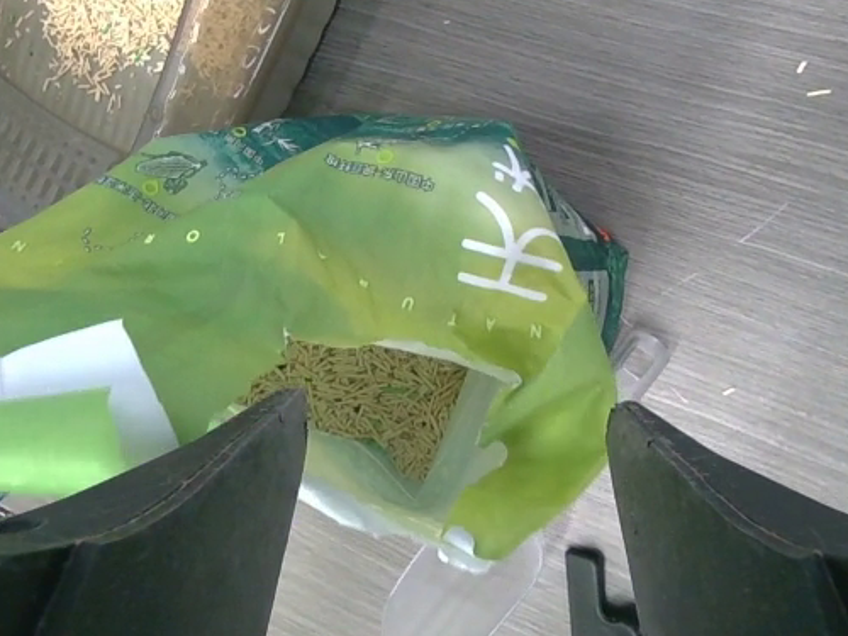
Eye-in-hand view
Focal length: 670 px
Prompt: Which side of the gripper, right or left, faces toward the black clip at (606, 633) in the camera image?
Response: Right

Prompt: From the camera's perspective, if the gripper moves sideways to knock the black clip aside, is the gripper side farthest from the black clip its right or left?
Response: Left

